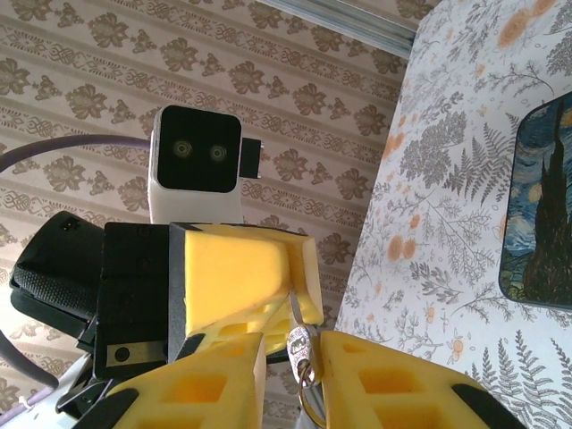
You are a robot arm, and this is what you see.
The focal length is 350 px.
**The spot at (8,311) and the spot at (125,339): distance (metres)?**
0.664 m

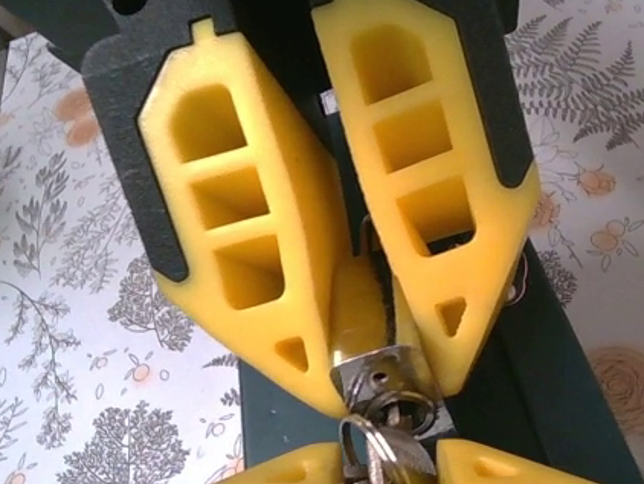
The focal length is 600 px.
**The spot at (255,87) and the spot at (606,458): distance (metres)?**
0.087 m

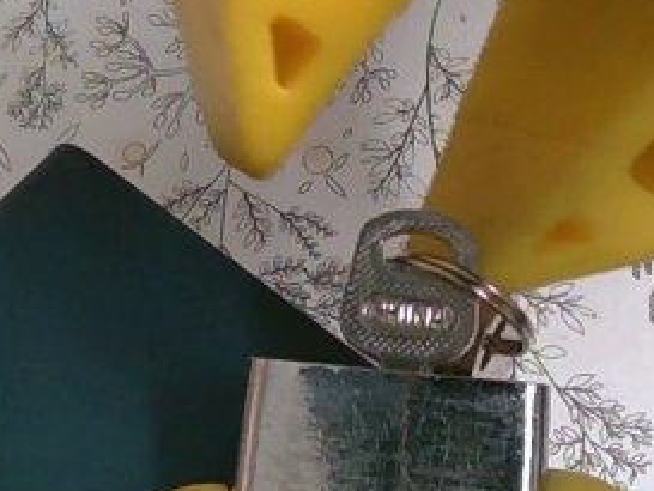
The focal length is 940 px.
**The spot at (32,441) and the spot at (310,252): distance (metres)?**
0.152 m

